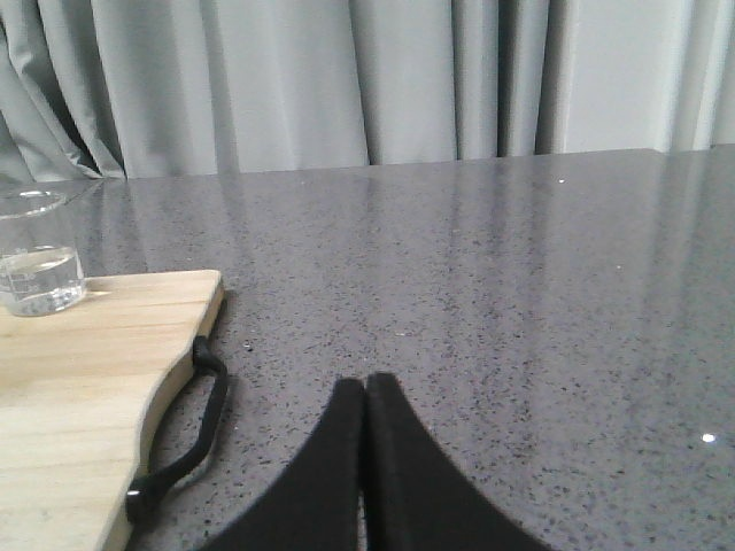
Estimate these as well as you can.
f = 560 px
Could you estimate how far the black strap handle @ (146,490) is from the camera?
around 199 millimeters
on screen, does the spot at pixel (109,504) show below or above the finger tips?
below
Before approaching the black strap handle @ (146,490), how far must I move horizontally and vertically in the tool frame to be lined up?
79 millimeters to the left, then 74 millimeters down
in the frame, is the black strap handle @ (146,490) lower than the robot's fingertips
yes
